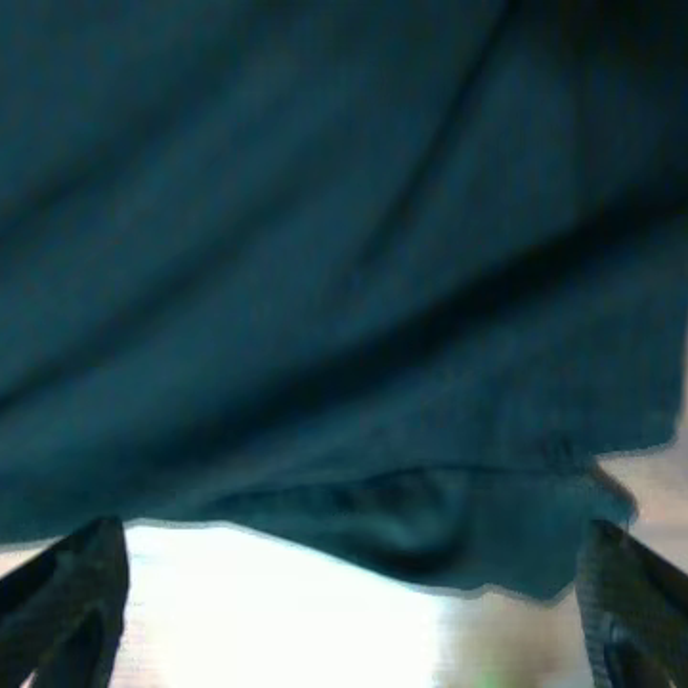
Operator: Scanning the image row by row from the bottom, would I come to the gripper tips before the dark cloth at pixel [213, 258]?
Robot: Yes.
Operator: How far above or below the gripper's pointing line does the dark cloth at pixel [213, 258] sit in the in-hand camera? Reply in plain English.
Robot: Aligning the fingers with the dark cloth, as seen in the wrist camera, takes a vertical move of 11 mm up.
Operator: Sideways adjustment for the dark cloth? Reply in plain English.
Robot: With respect to the gripper tips, the lateral displacement of the dark cloth is 47 mm left.
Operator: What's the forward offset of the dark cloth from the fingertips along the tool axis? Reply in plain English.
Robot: The remaining forward travel before the fingers are even with the dark cloth is 126 mm.
